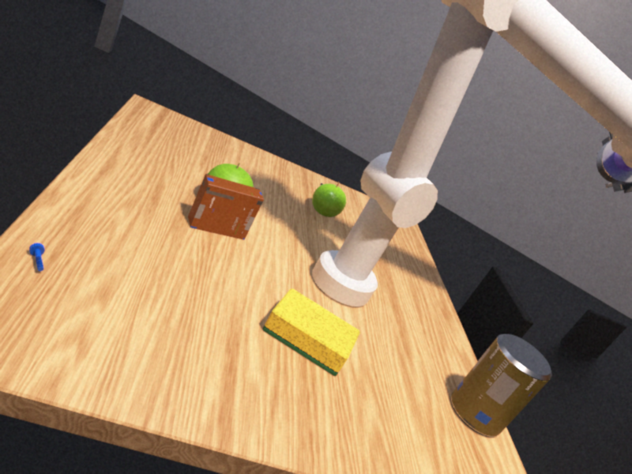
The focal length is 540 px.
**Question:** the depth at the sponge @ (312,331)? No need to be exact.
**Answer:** About 63 cm

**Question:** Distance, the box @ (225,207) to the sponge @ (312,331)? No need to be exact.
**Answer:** About 23 cm

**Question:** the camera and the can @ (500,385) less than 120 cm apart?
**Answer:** Yep

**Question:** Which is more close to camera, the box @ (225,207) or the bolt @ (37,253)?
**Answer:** The bolt

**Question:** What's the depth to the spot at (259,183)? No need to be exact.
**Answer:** About 98 cm

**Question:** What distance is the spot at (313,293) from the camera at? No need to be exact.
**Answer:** About 76 cm

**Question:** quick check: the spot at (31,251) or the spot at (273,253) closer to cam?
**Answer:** The spot at (31,251)

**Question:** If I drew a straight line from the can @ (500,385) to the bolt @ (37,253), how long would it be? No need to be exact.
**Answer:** About 53 cm

